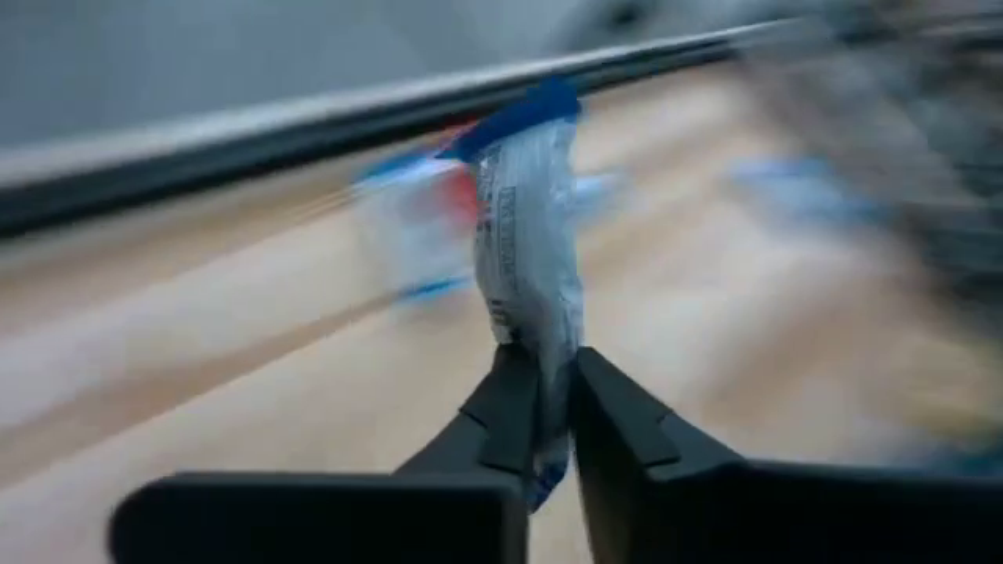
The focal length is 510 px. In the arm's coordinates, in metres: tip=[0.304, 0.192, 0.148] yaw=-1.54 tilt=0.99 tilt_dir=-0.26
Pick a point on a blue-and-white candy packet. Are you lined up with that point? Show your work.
Blue-and-white candy packet: pixel (525, 220)
Going straight down, the gripper lands at: (391, 502)
Error right in the picture ≈ -0.015 m, ignoring height (the point only appears right of the landing spot because of the viewpoint)
Error up in the picture ≈ 0.021 m
Picture right, in the arm's axes = (cos(yaw), sin(yaw)) = (cos(-1.54), sin(-1.54)) = (0.031, -1.000)
Picture up, in the arm's axes = (-sin(yaw), cos(yaw)) = (1.000, 0.031)
Move = error right · picture right + error up · picture up = -0.015 · (0.031, -1.000) + 0.021 · (1.000, 0.031) = (0.021, 0.016) m
Goal = tip + move = (0.304, 0.192) + (0.021, 0.016) = (0.325, 0.208) m
Distance to move = √(0.021² + 0.016²) = 0.026 m
Lined up (within 0.02 m)? 0.026 ≥ 0.02, so no
